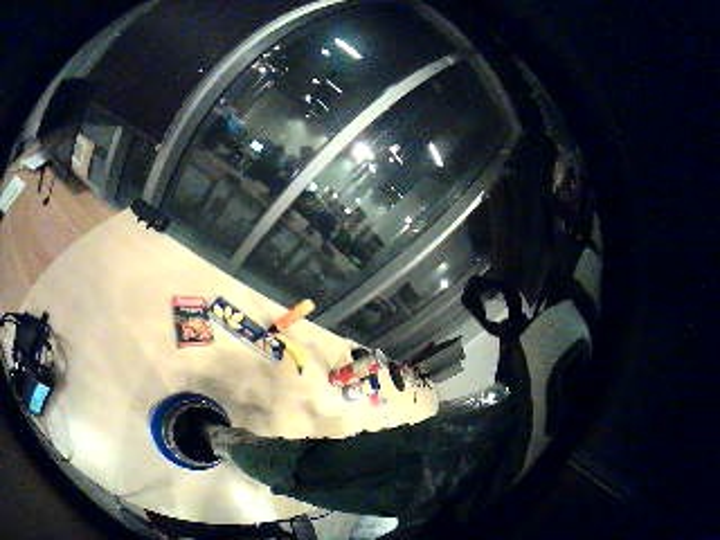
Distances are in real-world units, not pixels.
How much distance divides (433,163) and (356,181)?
0.552 metres

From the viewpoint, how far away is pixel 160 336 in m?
0.330

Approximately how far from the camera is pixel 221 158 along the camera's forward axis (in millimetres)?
818

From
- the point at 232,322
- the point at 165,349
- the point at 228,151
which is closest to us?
the point at 165,349

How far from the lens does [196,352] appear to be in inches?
14.74

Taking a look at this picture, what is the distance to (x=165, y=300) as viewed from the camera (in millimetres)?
391

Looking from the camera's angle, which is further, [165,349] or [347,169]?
[347,169]

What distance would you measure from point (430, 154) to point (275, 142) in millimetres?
956

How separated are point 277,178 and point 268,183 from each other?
6.0 cm

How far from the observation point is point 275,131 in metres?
0.752

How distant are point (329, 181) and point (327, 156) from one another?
15.2 cm

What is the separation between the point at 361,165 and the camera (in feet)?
2.935

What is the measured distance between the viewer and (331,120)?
2.371 ft

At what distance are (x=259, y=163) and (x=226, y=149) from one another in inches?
8.56

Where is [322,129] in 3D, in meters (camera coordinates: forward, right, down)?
(0.755, 0.077, -0.779)

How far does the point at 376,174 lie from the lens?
3.032 ft

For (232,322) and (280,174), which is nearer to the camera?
(232,322)

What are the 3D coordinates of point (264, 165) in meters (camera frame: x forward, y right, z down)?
(0.869, -0.248, -0.620)

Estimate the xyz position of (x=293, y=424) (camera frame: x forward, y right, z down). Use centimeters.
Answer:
(40.2, -4.2, 43.0)

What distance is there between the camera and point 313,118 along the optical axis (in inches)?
28.10

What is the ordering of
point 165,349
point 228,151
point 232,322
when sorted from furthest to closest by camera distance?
point 228,151, point 232,322, point 165,349

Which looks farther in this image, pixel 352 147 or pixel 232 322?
pixel 352 147

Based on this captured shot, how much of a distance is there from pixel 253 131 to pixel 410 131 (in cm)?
90.7
